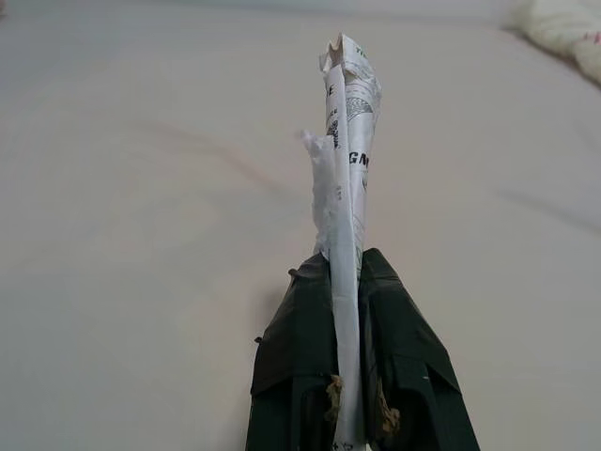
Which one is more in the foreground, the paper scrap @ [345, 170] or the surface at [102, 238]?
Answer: the paper scrap @ [345, 170]
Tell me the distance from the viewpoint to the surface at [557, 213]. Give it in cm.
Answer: 30.4cm
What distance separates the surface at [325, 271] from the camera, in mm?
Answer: 81mm
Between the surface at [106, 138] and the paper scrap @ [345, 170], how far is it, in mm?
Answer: 364mm
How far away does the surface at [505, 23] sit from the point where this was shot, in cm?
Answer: 83.0cm
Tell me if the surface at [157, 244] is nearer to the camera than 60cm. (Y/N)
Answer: Y
